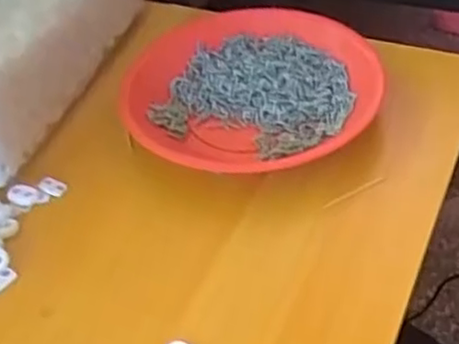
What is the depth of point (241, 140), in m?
0.519
